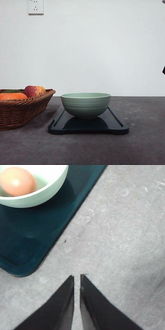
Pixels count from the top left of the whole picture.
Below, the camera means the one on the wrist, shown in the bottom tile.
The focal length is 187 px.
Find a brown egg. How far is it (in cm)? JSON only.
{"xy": [17, 180], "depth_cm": 24.9}
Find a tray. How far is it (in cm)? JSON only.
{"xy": [3, 237], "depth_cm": 26.6}
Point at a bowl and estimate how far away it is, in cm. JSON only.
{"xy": [44, 174], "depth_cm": 29.5}
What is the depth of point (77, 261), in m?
0.248
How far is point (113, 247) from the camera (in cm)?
25.2
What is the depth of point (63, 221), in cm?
26.6
